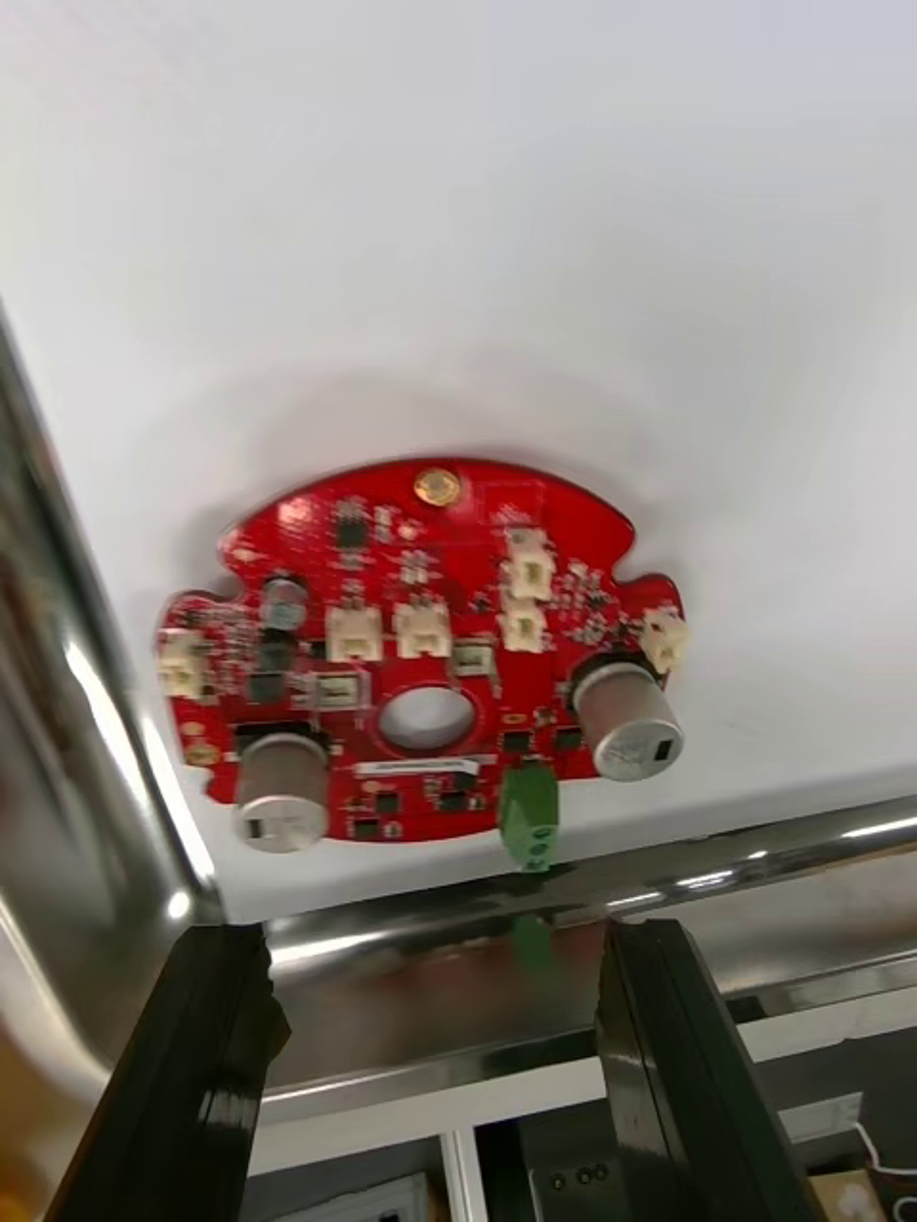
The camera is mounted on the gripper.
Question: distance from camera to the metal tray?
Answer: 17.0 cm.

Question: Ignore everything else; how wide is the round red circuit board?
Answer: 9.1 cm.

